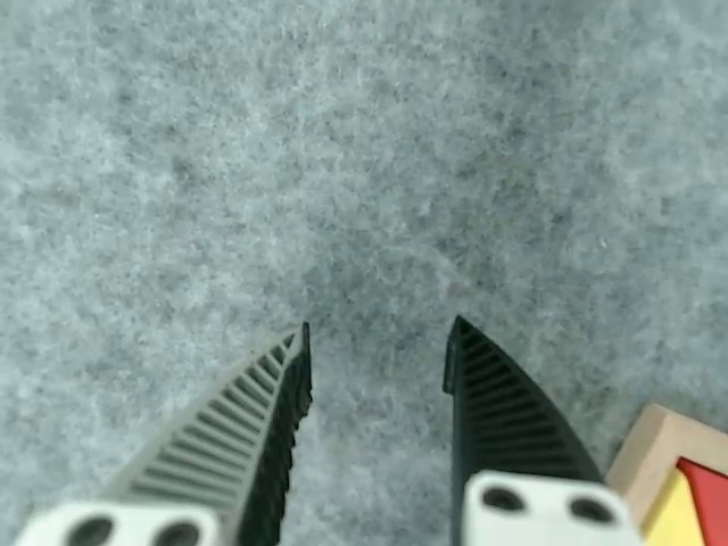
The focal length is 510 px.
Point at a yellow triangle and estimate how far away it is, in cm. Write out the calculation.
Pixel: (671, 523)
Edges: (648, 516), (694, 505)
Span in the image = √((694 - 648)² + (516 - 505)²) = 47 px
Actual span ≈ 1.4 cm
Distance from the camera = focal length × actual span / span in the image = 510 × 1.4 / 47 = 15.2 cm
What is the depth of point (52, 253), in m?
0.12
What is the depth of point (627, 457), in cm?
14.7
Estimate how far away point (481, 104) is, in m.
0.13
